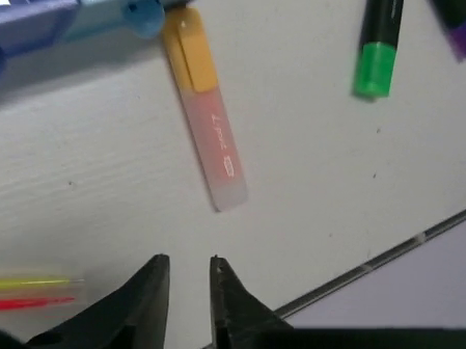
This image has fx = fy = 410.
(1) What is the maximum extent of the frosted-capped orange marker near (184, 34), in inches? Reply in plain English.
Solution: Estimated 4.7 inches.
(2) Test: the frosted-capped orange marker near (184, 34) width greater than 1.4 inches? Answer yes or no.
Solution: no
